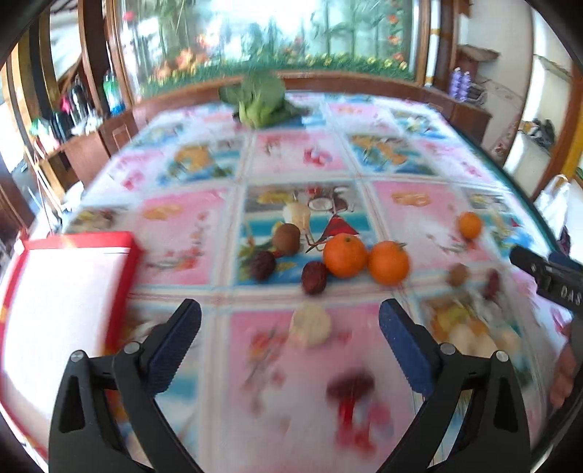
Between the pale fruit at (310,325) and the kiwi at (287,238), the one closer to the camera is the pale fruit.
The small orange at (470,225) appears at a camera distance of 7 inches.
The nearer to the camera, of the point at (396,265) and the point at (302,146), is the point at (396,265).
